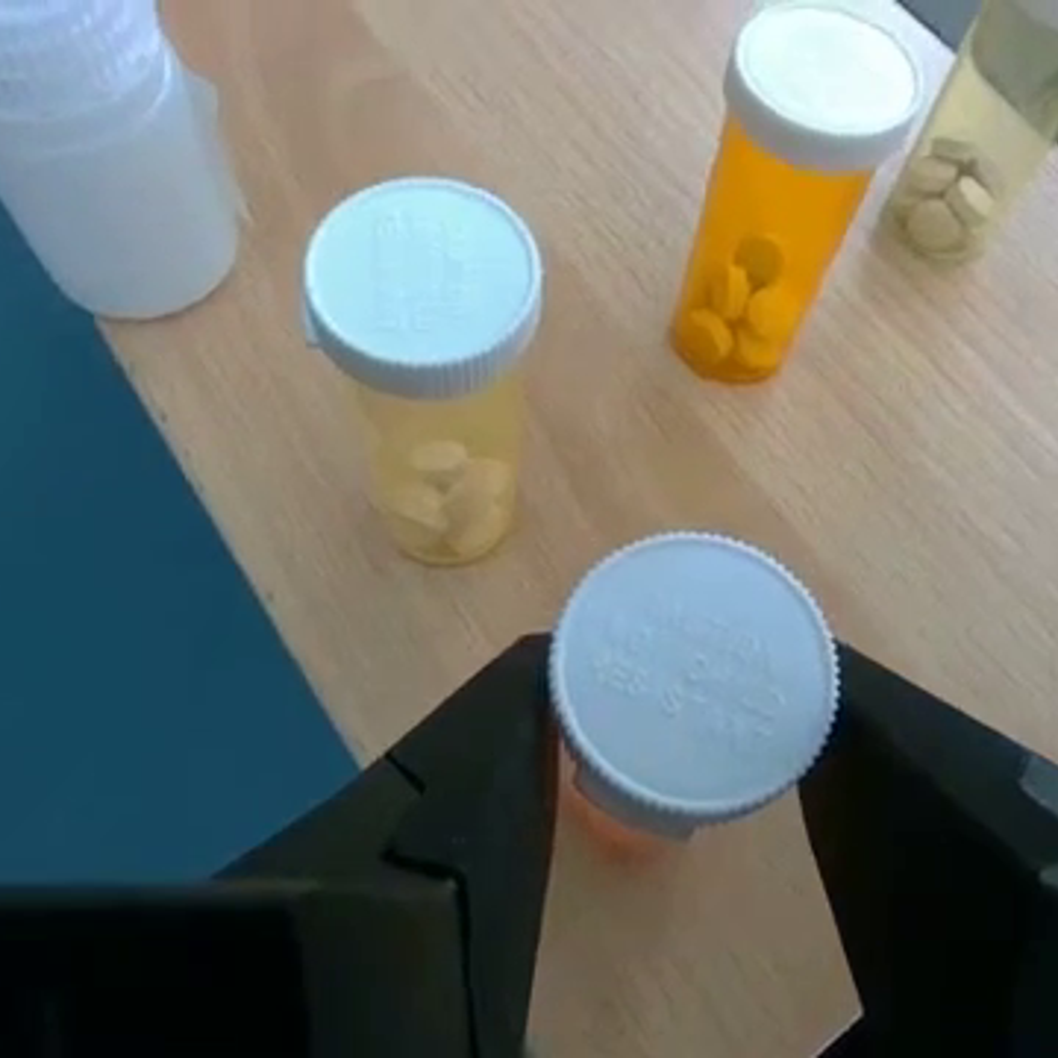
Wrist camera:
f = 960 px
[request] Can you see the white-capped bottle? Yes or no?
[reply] yes
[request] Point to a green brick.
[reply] not in this picture
